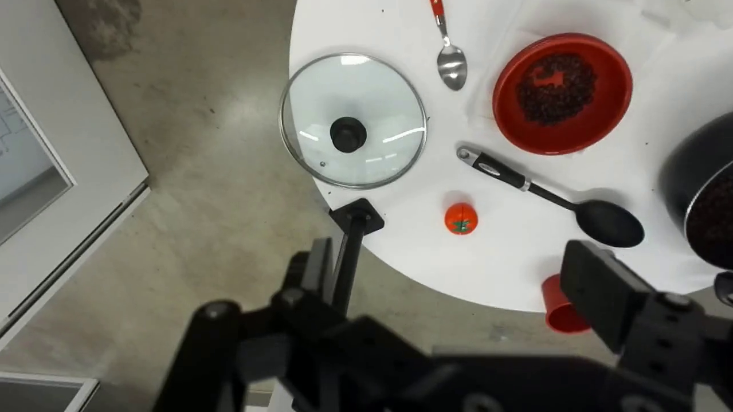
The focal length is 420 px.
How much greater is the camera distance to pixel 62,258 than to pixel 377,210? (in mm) 606 millimeters
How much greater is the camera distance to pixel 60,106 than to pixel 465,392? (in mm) 1325 millimeters
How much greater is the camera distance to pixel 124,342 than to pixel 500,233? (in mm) 1765 millimeters
